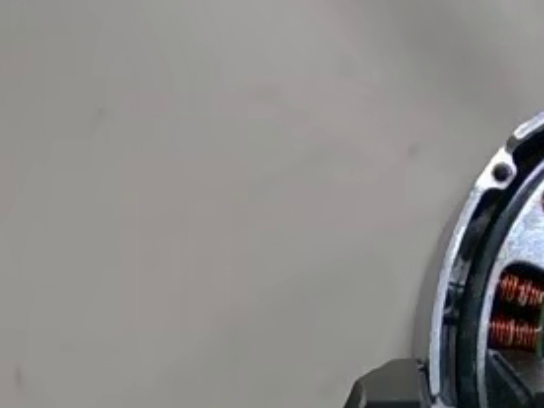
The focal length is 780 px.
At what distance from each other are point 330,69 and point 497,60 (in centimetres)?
3.0

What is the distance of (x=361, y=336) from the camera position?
0.125 m

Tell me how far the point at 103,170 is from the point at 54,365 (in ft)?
0.099

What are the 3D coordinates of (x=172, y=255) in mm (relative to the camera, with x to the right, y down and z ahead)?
(-15, 8, 122)

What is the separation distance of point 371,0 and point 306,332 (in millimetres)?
55

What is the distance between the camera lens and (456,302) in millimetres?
116

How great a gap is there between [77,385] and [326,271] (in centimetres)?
4.2

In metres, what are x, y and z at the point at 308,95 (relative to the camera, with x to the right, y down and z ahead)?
(0.006, -0.017, 0.128)

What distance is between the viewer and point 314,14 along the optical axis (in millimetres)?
129

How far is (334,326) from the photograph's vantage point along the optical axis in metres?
0.124

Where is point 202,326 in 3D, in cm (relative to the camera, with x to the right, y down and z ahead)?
(-1.1, 1.9, 12.1)

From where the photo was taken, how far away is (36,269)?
0.119 m

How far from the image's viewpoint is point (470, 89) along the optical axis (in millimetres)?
132

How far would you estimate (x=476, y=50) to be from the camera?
0.435ft

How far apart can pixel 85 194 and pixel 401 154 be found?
0.164 ft

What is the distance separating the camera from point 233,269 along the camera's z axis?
12.3 centimetres

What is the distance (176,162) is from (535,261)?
5.6 cm

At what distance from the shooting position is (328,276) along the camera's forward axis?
0.409ft
